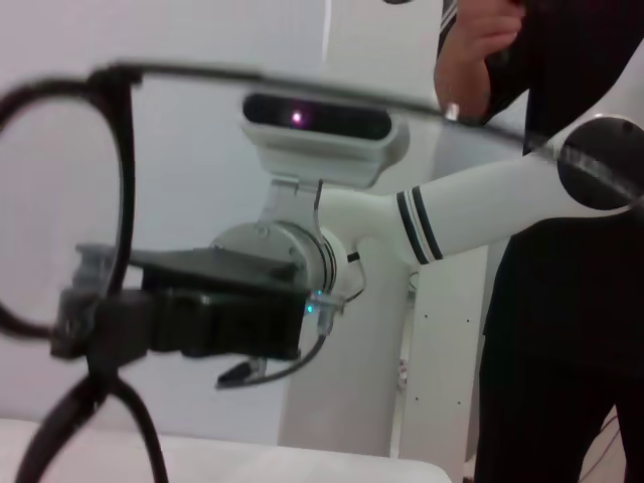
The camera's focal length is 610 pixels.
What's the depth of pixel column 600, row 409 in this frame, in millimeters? 916 mm
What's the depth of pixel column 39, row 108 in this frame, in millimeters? 709 mm
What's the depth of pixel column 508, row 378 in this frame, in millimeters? 943 mm
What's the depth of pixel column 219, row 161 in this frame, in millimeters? 718 mm
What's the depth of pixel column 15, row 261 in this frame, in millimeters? 710 mm
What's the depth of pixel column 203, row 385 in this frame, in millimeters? 723 mm
